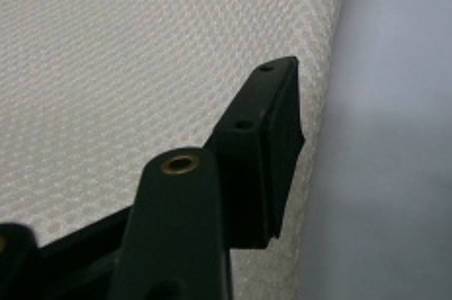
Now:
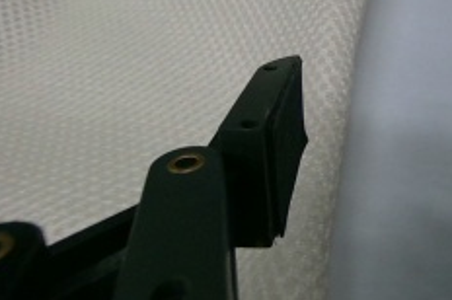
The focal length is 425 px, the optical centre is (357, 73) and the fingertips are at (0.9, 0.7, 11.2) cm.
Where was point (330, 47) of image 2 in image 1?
[305, 28]
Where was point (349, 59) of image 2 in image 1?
[326, 40]
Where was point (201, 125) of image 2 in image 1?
[165, 112]
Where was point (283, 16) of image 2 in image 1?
out of view
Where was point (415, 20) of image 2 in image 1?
[399, 2]
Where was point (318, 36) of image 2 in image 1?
[293, 16]
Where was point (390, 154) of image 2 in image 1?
[371, 144]
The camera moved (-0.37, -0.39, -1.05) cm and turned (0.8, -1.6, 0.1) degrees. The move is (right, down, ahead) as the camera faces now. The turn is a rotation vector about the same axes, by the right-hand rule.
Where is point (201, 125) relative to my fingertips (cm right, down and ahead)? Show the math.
Same point in image 1: (165, 112)
Lens distortion: small
Corrected for the turn = (165, 112) rotated by (-0.8, 1.6, -0.1) degrees = (179, 118)
Shift in x = 179 - 201 = -22 px
Pixels from centre = 179 - 357 = -178 px
Depth = (focal length * move right - pixels from centre * move ahead) / shift = (425 * (-0.37) - (-178) * (-1.05)) / (-22) = (-157.25 - 186.9) / (-22) = -344.15 / (-22) = 15.6 cm
Right of the camera = (x - centre x) * depth / focal length = (201 - 357) * 15.6 / 425 = -5.7 cm
Down from the camera = (y - centre y) * depth / focal length = (125 - 73) * 15.6 / 425 = 1.9 cm
Offset = (right, down, depth) - fingertips = (-5.7, 1.9, 15.6) - (0.9, 0.7, 11.2) = (-6.6, 1.2, 4.4) cm
Between the fingers? no
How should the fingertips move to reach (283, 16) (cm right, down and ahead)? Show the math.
Same point in image 1: out of view, so can't triangulate
Depth ≈ 18.4 cm
Right of the camera = (x - centre x) * depth / focal length = (283 - 357) * 18.4 / 425 = -3.2 cm
Down from the camera = (y - centre y) * depth / focal length = (16 - 73) * 18.4 / 425 = -2.5 cm
Offset = (right, down, depth) - fingertips = (-3.2, -2.5, 18.4) - (0.9, 0.7, 11.2) = (-4.1, -3.2, 7.2) cm
Between the fingers? no
